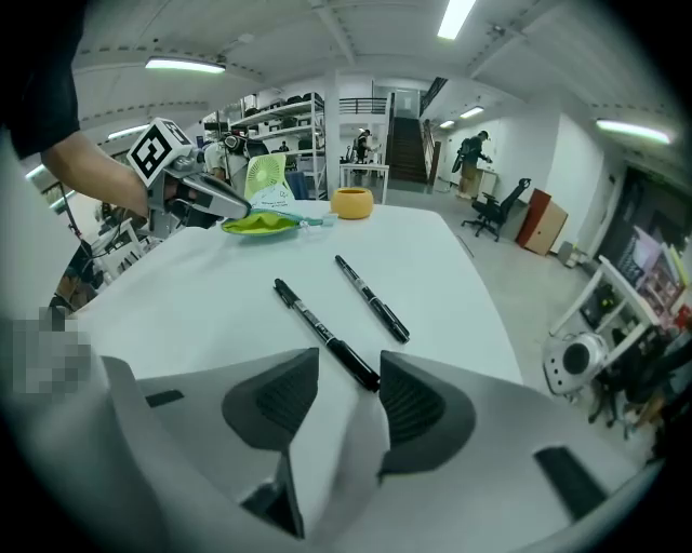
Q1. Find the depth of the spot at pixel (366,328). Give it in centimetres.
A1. About 14.5 cm

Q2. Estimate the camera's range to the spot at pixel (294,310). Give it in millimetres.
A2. About 161 mm

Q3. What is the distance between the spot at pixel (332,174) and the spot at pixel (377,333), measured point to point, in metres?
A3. About 3.711 m

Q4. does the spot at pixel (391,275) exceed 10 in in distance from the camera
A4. No

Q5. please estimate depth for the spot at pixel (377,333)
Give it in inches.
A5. About 5.5 in

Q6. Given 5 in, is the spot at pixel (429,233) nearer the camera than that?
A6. No

